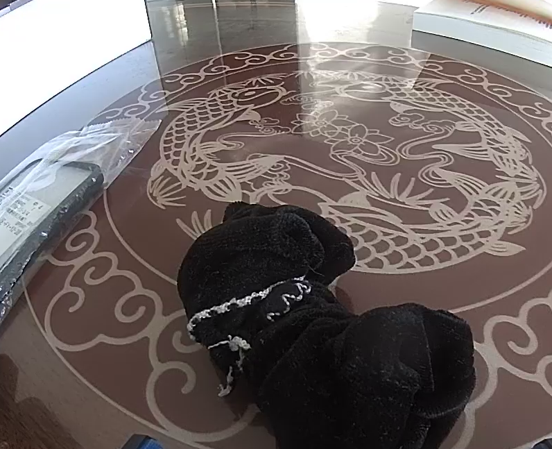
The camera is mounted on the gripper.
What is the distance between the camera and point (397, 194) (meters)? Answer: 0.184 m
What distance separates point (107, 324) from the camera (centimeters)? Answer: 15.0 cm
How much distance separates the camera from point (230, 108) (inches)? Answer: 10.5 in
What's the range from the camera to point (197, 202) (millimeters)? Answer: 196 mm
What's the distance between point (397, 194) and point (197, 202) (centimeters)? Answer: 9.0 cm
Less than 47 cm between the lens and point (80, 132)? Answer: Yep
